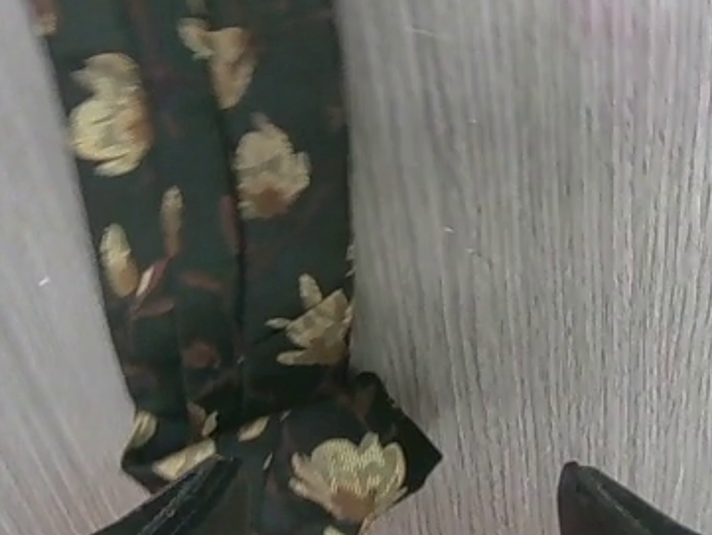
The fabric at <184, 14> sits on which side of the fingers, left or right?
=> left
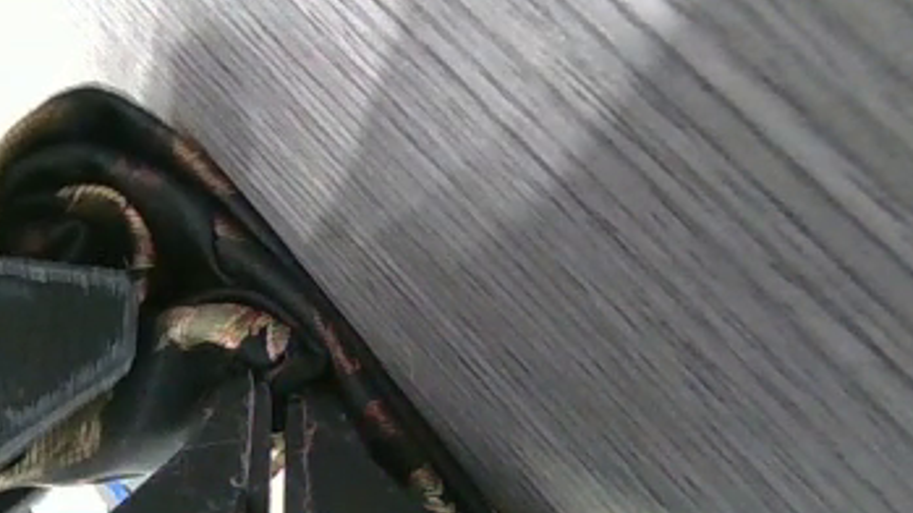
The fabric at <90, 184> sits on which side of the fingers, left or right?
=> left
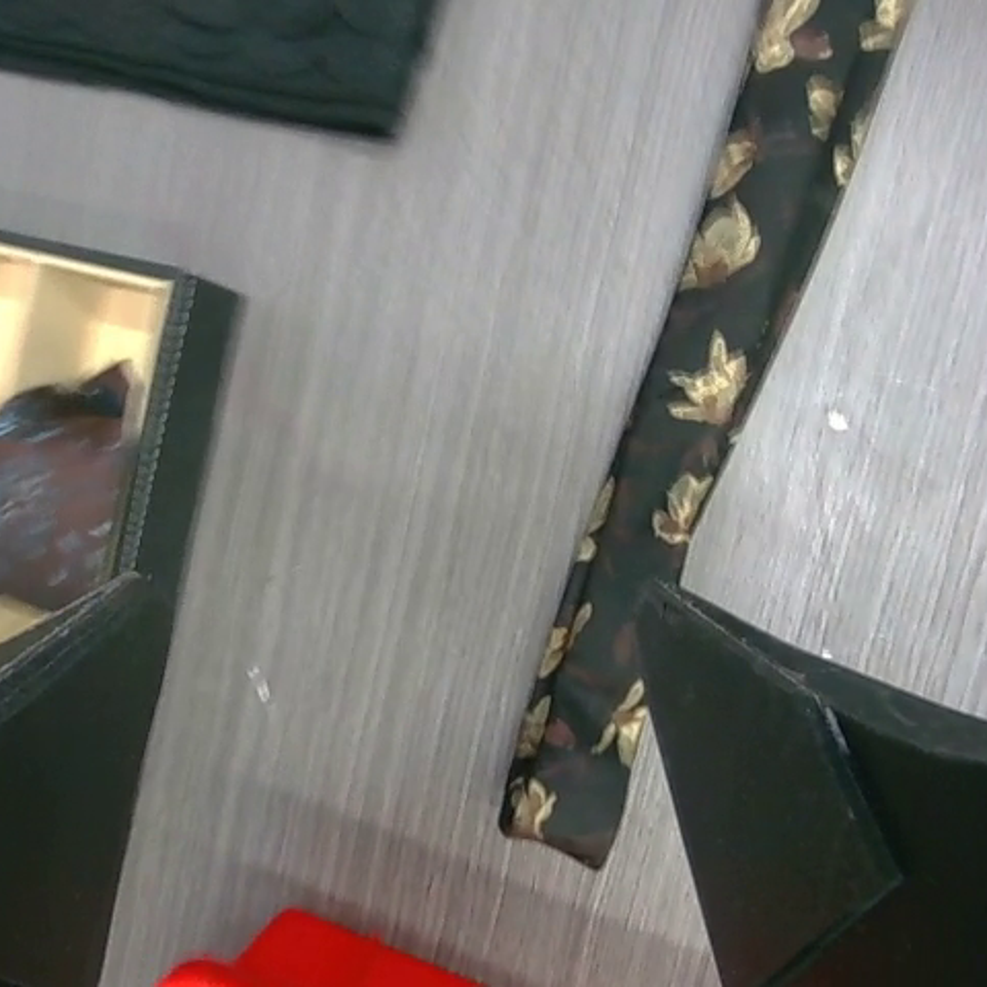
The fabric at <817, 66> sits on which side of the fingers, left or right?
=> right
